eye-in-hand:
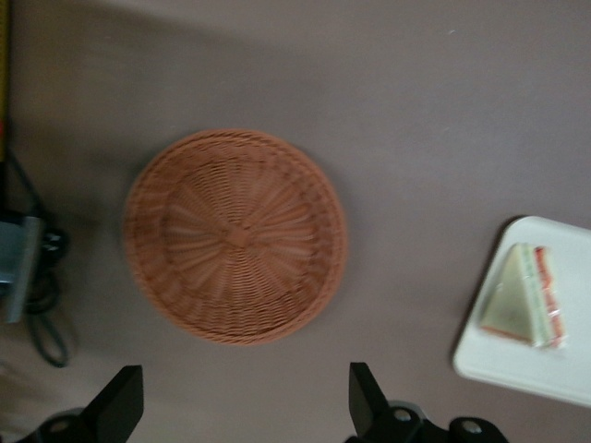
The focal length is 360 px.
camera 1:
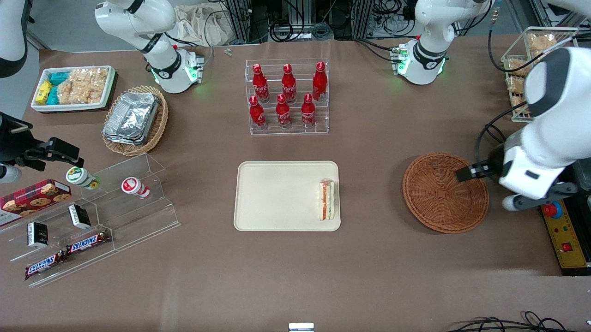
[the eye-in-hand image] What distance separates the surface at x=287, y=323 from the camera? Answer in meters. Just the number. 0.498
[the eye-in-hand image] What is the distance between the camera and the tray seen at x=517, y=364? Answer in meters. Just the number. 0.556
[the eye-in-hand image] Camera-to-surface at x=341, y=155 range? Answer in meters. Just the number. 0.496
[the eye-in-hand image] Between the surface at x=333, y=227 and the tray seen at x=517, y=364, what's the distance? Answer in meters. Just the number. 0.378
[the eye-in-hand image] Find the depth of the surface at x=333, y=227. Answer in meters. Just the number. 0.465
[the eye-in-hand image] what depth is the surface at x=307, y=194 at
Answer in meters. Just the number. 0.484
